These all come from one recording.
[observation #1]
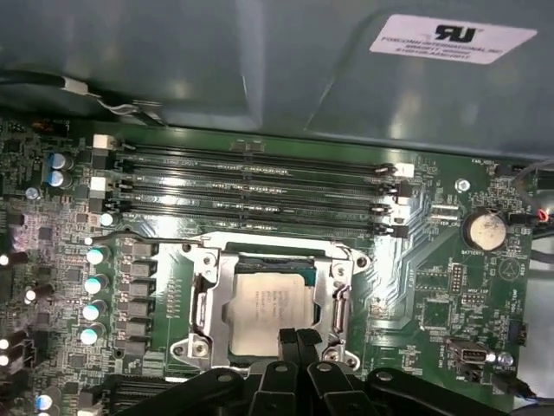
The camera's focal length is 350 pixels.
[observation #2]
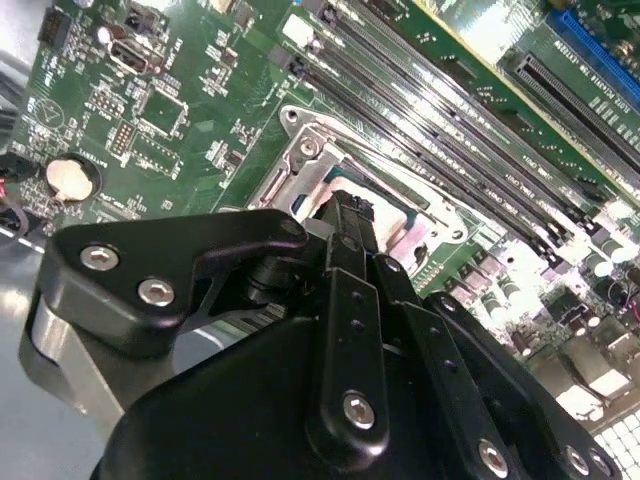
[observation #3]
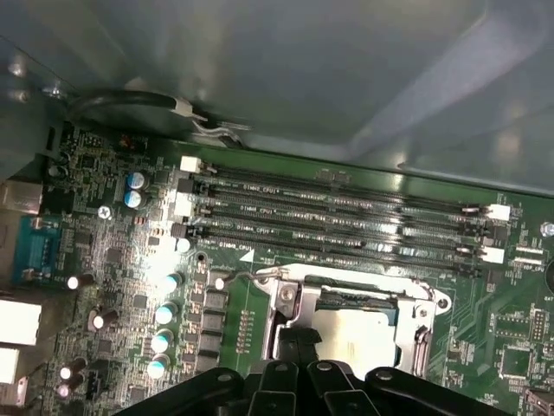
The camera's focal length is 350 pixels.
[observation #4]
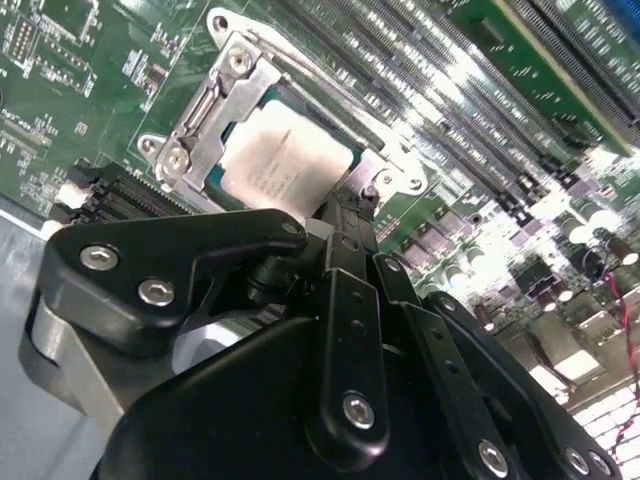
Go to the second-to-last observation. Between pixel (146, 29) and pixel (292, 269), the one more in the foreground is pixel (146, 29).
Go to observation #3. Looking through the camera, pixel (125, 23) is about 7.7 centimetres away.
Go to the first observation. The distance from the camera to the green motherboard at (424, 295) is 18.8 centimetres.
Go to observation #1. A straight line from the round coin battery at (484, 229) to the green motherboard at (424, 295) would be 4.8 centimetres long.
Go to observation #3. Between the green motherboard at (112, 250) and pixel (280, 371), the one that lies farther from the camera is the green motherboard at (112, 250).
